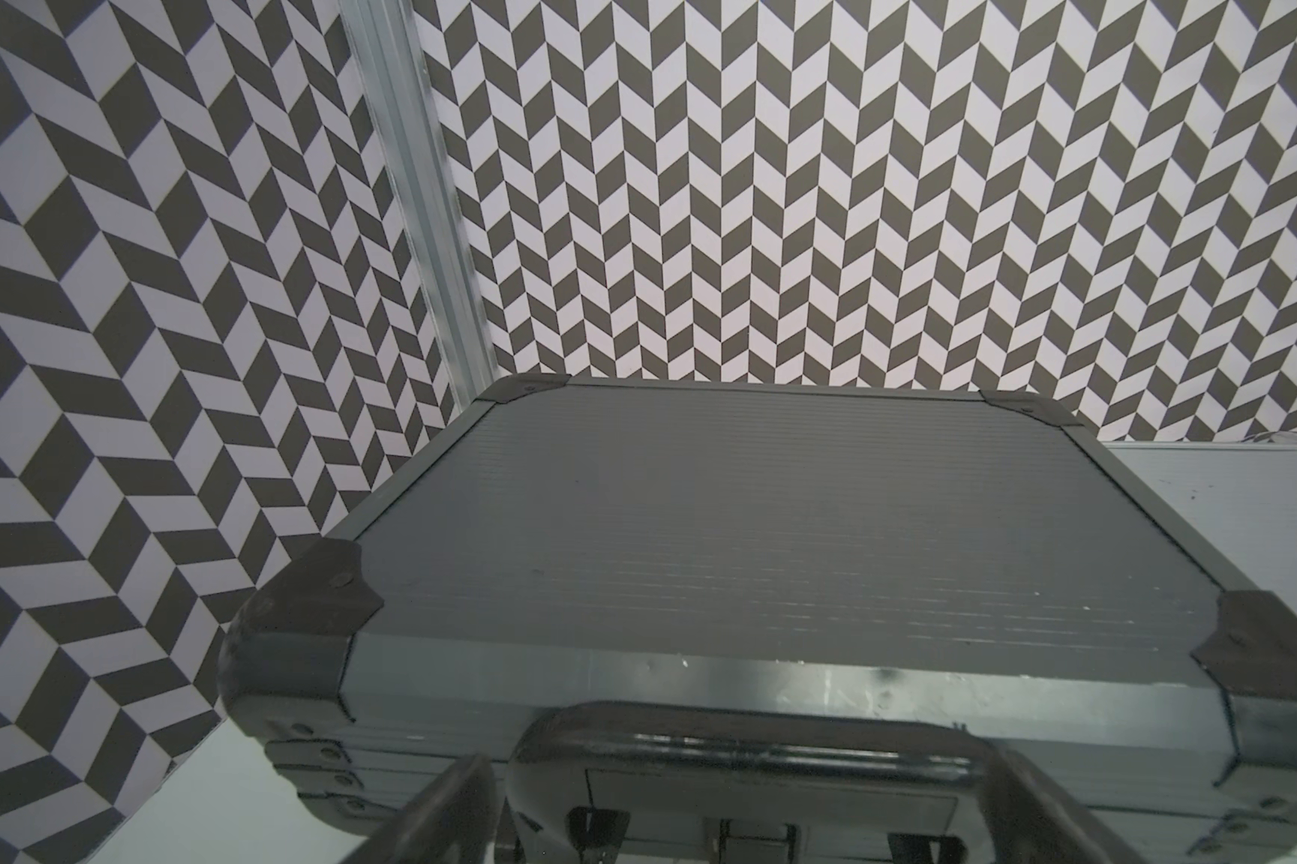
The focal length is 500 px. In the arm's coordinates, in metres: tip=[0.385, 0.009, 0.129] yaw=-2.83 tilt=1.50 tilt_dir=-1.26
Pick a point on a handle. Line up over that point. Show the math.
Handle: at (746, 741)
Spot straight below the gripper: (686, 785)
Offset right in the picture ≈ 0.013 m
Offset up in the picture ≈ 0.007 m
Picture right, in the arm's axes = (cos(yaw), sin(yaw)) = (cos(-2.83), sin(-2.83)) = (-0.952, -0.307)
Picture up, in the arm's axes = (-sin(yaw), cos(yaw)) = (0.307, -0.952)
Move = offset right × picture right + offset up × picture up = 0.013 × (-0.952, -0.307) + 0.007 × (0.307, -0.952) = (-0.010, -0.011) m
Target = tip + move = (0.385, 0.009) + (-0.010, -0.011) = (0.375, -0.002) m
Distance to move = √((-0.010)² + (-0.011)²) = 0.015 m
Already lined up (within 0.02 m)? 0.015 < 0.02, so yes
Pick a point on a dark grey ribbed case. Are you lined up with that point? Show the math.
Dark grey ribbed case: at (770, 530)
Spot straight below the gripper: (686, 785)
Offset right in the picture ≈ 0.030 m
Offset up in the picture ≈ 0.084 m
Picture right, in the arm's axes = (cos(yaw), sin(yaw)) = (cos(-2.83), sin(-2.83)) = (-0.952, -0.307)
Picture up, in the arm's axes = (-sin(yaw), cos(yaw)) = (0.307, -0.952)
Move = offset right × picture right + offset up × picture up = 0.030 × (-0.952, -0.307) + 0.084 × (0.307, -0.952) = (-0.003, -0.089) m
Target = tip + move = (0.385, 0.009) + (-0.003, -0.089) = (0.382, -0.080) m
Distance to move = √((-0.003)² + (-0.089)²) = 0.089 m
Lined up (within 0.02 m)? 0.089 ≥ 0.02, so no
